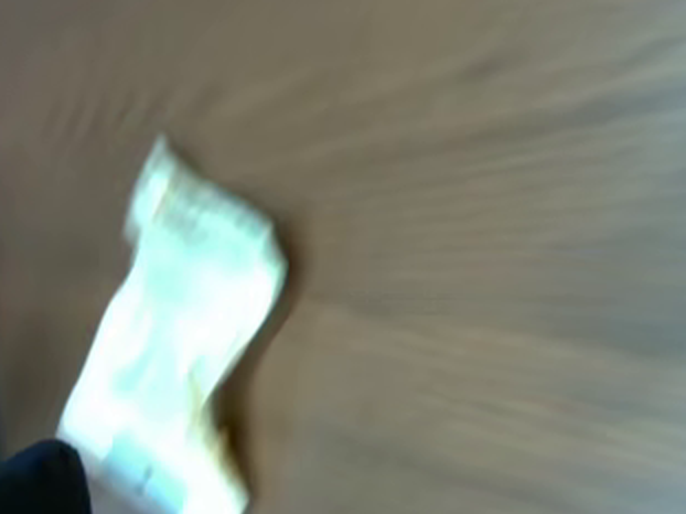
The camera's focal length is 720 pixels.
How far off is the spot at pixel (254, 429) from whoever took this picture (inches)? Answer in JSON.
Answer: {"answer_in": 17.9}
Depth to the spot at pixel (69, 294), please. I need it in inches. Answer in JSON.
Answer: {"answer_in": 22.4}
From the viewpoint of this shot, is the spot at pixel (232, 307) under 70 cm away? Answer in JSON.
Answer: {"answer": true}
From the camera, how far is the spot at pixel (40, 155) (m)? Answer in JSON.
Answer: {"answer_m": 0.557}
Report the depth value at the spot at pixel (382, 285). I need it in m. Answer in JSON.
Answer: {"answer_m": 0.359}
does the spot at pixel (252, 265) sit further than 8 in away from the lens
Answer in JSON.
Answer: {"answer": true}
